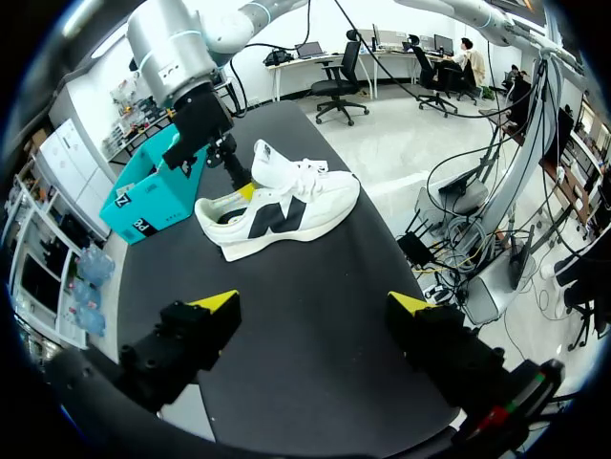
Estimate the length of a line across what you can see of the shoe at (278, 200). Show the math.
True span ≈ 23.7 cm
Edges: (224, 255), (319, 161)
Apparent span = √((319 − 224)² + (255 − 161)²) = 134 px
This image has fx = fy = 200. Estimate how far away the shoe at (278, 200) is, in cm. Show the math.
Depth = focal length × true span ÷ apparent span = 200 × 23.7 ÷ 134 = 35.4 cm
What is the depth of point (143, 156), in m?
0.576
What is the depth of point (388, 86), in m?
2.817
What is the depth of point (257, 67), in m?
2.306
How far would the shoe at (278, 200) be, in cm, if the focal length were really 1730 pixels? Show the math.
Depth = focal length × true span ÷ apparent span = 1730 × 23.7 ÷ 134 = 306.0 cm
